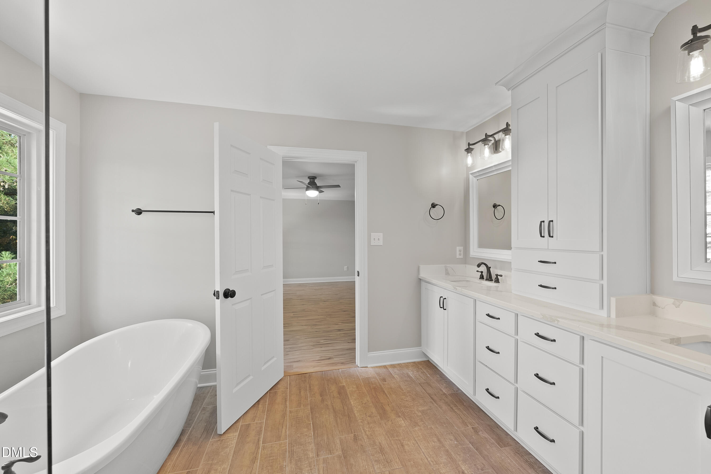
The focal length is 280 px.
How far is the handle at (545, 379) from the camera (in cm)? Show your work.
Opposite edges: (534, 374), (554, 385)
Actual size ≈ 12.2 cm
Size in pixels = sqrt((554 - 534)^2 + (385 - 374)^2) = 23 px
Depth = focal length * actual size / size in pixels = 280 * 12.2 / 23 = 148.5 cm
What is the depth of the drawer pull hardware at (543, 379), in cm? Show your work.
Opposite edges: (534, 374), (554, 385)
Actual size ≈ 12.2 cm
Size in pixels = sqrt((554 - 534)^2 + (385 - 374)^2) = 23 px
Depth = focal length * actual size / size in pixels = 280 * 12.2 / 23 = 148.5 cm
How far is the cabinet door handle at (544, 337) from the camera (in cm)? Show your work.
Opposite edges: (534, 333), (555, 341)
Actual size ≈ 12.0 cm
Size in pixels = sqrt((555 - 534)^2 + (341 - 333)^2) = 22 px
Depth = focal length * actual size / size in pixels = 280 * 12.0 / 22 = 152.7 cm
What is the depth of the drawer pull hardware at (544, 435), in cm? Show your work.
Opposite edges: (533, 427), (554, 442)
Actual size ≈ 13.6 cm
Size in pixels = sqrt((554 - 533)^2 + (442 - 427)^2) = 26 px
Depth = focal length * actual size / size in pixels = 280 * 13.6 / 26 = 146.5 cm
